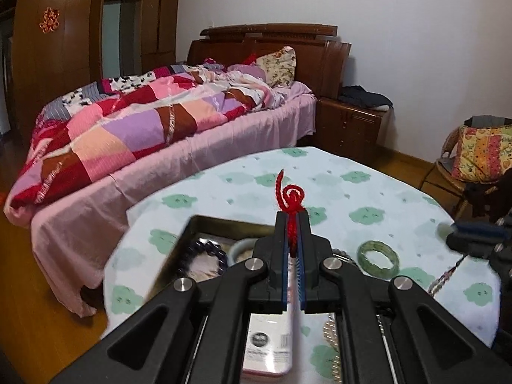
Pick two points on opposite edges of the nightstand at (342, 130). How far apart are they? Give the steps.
True size ≈ 48.9 cm
Endpoints: (315, 125), (377, 137)
Size in the image = √((377 − 315)² + (137 − 125)²) = 63 px
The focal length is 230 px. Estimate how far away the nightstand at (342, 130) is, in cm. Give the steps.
Distance = focal length × true size / size in the image = 230 × 48.9 / 63 = 178.5 cm
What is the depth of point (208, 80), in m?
1.57
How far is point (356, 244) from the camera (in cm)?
33.4
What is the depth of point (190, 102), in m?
1.08
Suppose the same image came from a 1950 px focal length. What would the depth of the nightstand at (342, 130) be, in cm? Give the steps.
Distance = focal length × true size / size in the image = 1950 × 48.9 / 63 = 1513.6 cm
